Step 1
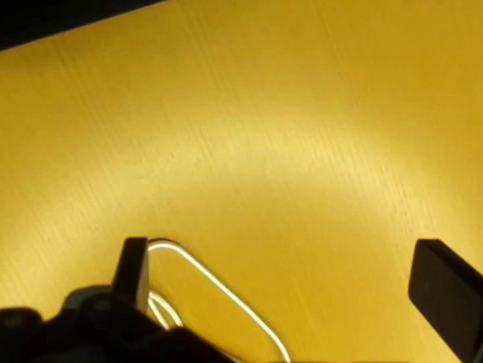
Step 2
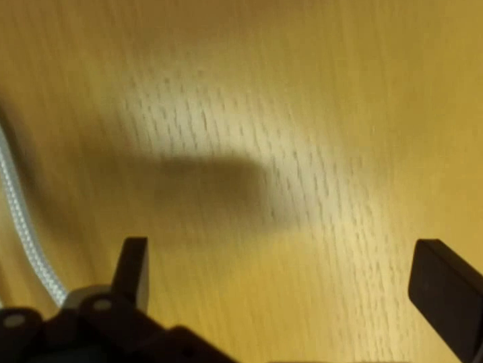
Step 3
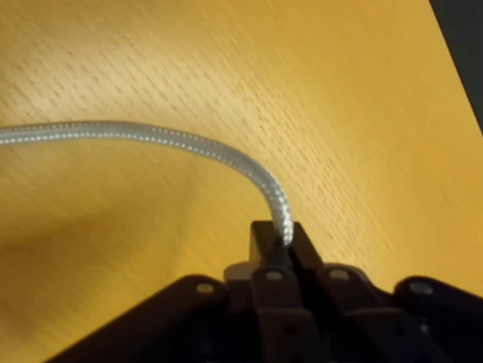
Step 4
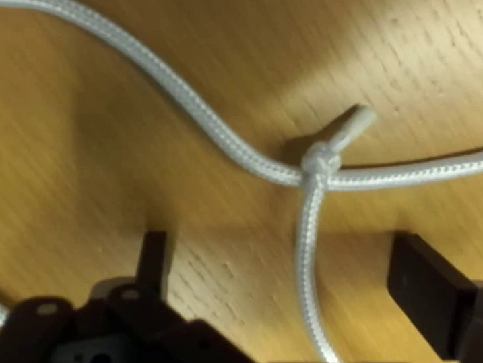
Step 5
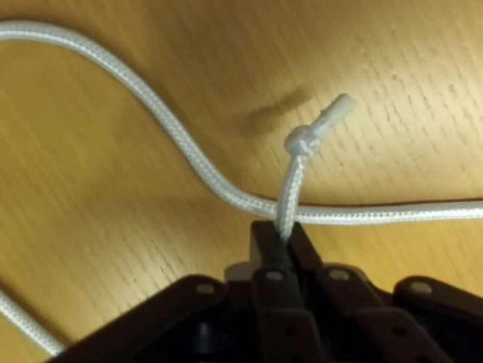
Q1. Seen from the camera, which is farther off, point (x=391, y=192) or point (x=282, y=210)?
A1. Point (x=391, y=192)

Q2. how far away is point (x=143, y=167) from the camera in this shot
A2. 18.6cm

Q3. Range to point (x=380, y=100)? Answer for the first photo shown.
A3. 45.6cm

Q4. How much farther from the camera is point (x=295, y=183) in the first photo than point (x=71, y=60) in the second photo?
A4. 28.5cm

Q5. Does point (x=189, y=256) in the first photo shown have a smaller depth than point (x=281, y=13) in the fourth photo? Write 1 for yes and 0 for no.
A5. 0

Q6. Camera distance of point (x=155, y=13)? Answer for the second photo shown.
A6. 17.6cm

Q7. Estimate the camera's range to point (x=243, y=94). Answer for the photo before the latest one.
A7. 15.0cm

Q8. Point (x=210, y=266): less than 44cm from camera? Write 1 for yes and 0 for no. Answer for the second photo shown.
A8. 1

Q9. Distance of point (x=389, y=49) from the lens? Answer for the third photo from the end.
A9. 31.9cm

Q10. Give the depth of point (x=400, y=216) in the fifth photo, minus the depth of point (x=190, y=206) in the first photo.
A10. -24.0cm

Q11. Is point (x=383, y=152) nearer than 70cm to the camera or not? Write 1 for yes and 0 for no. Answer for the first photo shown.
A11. 1

